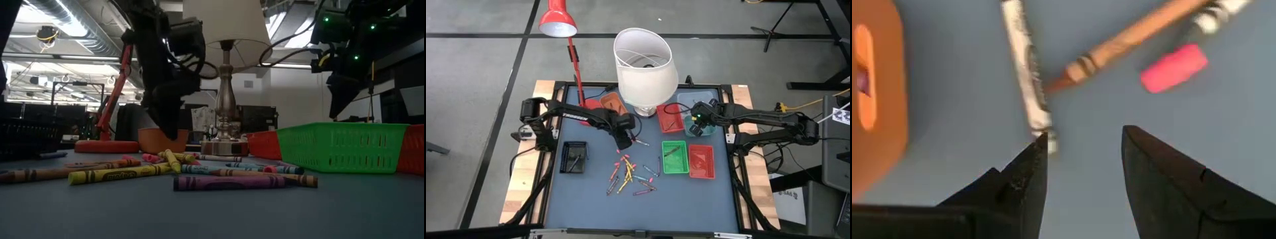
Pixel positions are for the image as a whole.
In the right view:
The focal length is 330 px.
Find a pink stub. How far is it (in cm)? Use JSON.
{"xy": [1173, 68], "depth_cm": 13.4}
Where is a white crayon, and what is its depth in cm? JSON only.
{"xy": [1021, 51], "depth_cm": 14.1}
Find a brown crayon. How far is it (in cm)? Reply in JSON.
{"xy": [1145, 26], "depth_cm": 13.4}
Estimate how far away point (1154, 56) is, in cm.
14.1
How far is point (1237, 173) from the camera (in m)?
0.140
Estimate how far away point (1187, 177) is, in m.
0.070
